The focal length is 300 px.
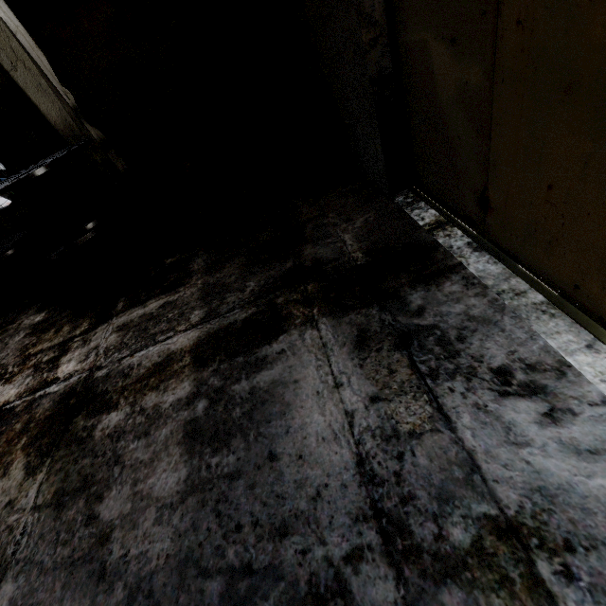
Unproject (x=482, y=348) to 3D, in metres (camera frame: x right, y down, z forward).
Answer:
(1.24, 0.32, 2.09)

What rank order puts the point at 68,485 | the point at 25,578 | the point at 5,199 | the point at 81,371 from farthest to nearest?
the point at 5,199 → the point at 81,371 → the point at 68,485 → the point at 25,578

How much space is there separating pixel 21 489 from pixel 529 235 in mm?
4673

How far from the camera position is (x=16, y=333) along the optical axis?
16.5 ft

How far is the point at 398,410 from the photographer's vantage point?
201cm

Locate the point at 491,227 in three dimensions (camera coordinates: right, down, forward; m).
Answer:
(1.61, -0.64, 2.58)

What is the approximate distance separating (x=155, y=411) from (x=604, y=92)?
11.8 feet

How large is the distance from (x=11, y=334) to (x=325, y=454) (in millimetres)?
5906

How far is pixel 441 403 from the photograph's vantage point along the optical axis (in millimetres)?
1938

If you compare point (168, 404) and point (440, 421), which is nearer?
point (440, 421)

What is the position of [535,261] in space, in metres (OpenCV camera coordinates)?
(1.71, -0.30, 2.23)

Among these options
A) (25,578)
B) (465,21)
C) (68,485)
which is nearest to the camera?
(465,21)

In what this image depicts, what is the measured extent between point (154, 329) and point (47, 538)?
2007mm

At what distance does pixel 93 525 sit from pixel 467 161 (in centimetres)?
405

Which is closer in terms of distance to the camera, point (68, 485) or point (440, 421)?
point (440, 421)

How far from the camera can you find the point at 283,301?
3.18 m

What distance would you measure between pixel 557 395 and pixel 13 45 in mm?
7813

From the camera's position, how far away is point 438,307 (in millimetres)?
2451

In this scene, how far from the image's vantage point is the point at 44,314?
516 centimetres

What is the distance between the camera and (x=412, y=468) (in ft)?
5.75

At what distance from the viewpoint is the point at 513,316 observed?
217 cm

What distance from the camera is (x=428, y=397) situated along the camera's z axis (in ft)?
6.55

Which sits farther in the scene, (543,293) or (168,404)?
(168,404)
